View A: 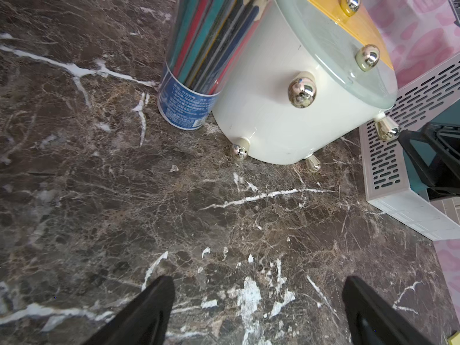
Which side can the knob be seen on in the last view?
right
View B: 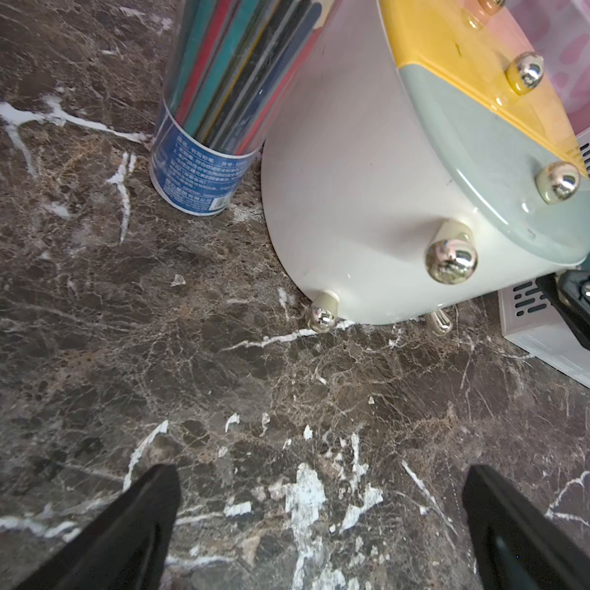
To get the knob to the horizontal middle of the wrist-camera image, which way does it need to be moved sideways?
left
